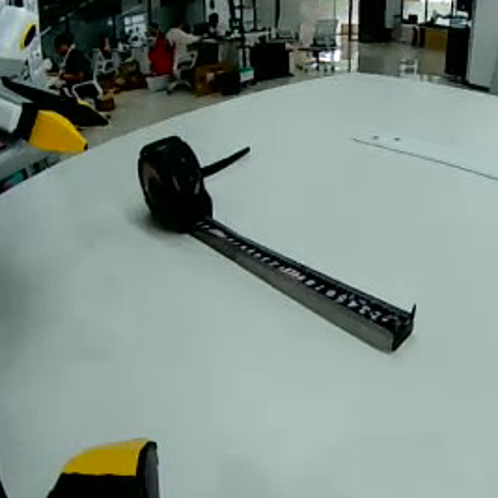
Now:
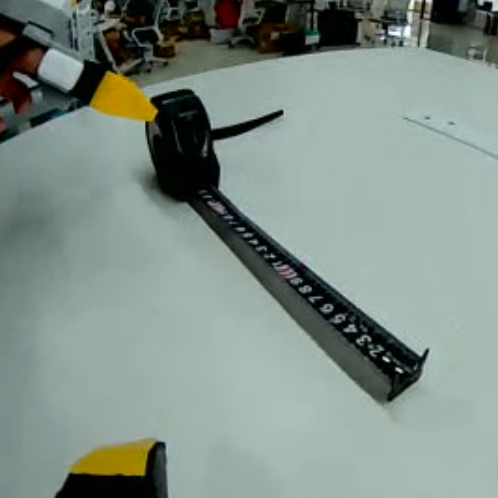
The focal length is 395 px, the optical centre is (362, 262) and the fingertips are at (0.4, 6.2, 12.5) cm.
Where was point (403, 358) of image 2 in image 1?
[397, 316]
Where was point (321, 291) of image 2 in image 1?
[322, 282]
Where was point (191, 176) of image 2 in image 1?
[188, 210]
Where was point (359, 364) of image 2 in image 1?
[364, 327]
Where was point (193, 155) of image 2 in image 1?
[188, 192]
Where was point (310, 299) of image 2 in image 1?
[316, 288]
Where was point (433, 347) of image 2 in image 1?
[417, 309]
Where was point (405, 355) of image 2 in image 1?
[398, 314]
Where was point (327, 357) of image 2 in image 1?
[336, 327]
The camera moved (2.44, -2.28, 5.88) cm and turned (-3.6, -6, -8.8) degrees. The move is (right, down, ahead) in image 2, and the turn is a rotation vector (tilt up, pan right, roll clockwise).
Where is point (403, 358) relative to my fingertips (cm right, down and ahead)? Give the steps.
Match in image 1: (397, 316)
Lens distortion: small
With the camera's turn undone = (397, 316) rotated by (3.6, 6, 8.8) degrees = (432, 299)
Disparity in y = 299 - 358 = -59 px
Pixels from centre = 299 - 262 = 37 px
Depth = (focal length · move down - pixels from centre · move ahead) / disparity = (395 · (-2.28) - 37 · 5.88) / (-59) = (-900.6 - 217.56) / (-59) = -1118.16 / (-59) = 19.0 cm
Right of the camera = (x - centre x) · depth / focal length = (403 - 362) · 19.0 / 395 = 2.0 cm
Down from the camera = (y - centre y) · depth / focal length = (358 - 262) · 19.0 / 395 = 4.6 cm
From the fingertips = (right, down, depth) - fingertips = (2.0, 4.6, 19.0) - (0.4, 6.2, 12.5) = (1.6, -1.6, 6.5) cm
Between the fingers? no
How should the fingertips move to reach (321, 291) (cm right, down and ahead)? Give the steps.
Match in image 1: (322, 282)
Lens distortion: small
With the camera's turn undone = (322, 282) rotated by (3.6, 6, 8.8) degrees = (363, 254)
Disparity in x = 363 - 321 = 42 px
Pixels from centre = 363 - 362 = 1 px
Depth = (focal length · move right - pixels from centre · move ahead) / disparity = (395 · 2.44 - 1 · 5.88) / 42 = (963.8 - 5.88) / 42 = 957.92 / 42 = 22.8 cm
Right of the camera = (x - centre x) · depth / focal length = (321 - 362) · 22.8 / 395 = -2.4 cm
Down from the camera = (y - centre y) · depth / focal length = (291 - 262) · 22.8 / 395 = 1.7 cm
From the fingertips = (right, down, depth) - fingertips = (-2.4, 1.7, 22.8) - (0.4, 6.2, 12.5) = (-2.8, -4.5, 10.3) cm
Between the fingers? no
